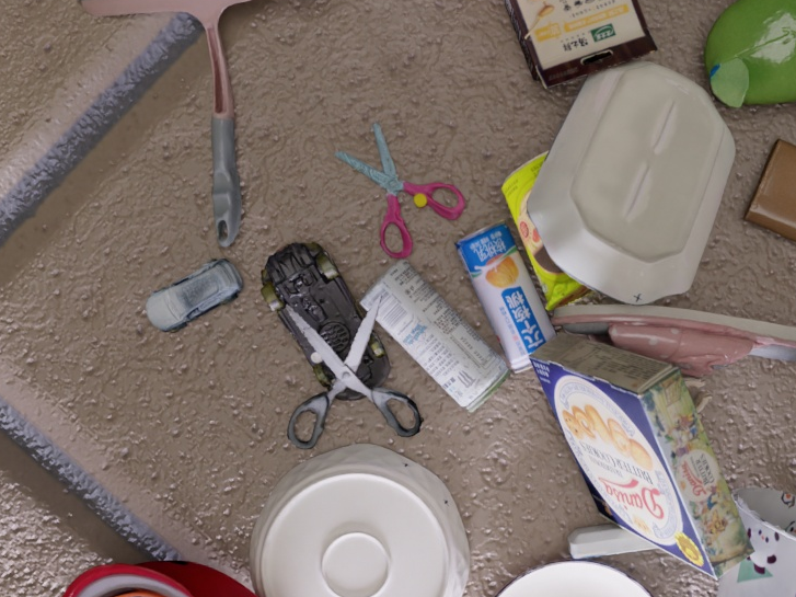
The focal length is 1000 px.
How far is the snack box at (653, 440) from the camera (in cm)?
84.7
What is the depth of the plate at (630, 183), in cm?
88.2
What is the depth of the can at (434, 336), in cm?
92.2
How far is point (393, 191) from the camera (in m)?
0.938
